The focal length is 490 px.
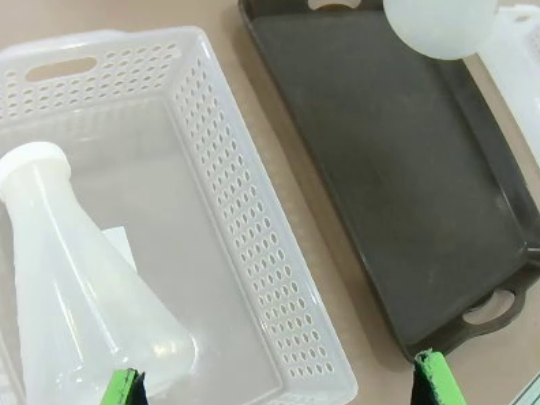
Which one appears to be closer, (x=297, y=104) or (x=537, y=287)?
(x=297, y=104)

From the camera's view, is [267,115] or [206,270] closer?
[206,270]

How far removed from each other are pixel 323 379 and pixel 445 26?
0.287m

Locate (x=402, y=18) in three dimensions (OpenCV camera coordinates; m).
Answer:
(0.110, -0.153, 0.380)

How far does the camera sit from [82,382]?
235mm

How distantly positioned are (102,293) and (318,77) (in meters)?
0.318

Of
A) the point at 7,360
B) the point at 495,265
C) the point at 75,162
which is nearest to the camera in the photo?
the point at 7,360

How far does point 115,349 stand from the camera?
247mm

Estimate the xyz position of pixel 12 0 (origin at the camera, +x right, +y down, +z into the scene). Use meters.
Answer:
(-0.227, -0.184, 0.375)

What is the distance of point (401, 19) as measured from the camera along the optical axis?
1.248 ft

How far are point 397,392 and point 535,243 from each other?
0.273 m

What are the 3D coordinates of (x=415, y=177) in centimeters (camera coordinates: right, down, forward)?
(15.0, -2.6, 49.5)

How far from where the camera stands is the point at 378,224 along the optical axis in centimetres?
45.3

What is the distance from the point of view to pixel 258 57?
466 mm

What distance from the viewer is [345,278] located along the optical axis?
16.56 inches

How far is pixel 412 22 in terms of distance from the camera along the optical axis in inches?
14.79

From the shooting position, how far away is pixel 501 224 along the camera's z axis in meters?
0.535

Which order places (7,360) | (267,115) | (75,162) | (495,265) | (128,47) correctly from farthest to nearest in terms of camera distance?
(495,265)
(267,115)
(75,162)
(128,47)
(7,360)

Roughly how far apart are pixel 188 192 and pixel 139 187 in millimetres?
39

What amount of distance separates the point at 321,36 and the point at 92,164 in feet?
0.935

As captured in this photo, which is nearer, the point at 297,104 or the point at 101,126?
the point at 101,126

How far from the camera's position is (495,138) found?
1.818ft

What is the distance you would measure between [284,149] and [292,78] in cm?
7.9
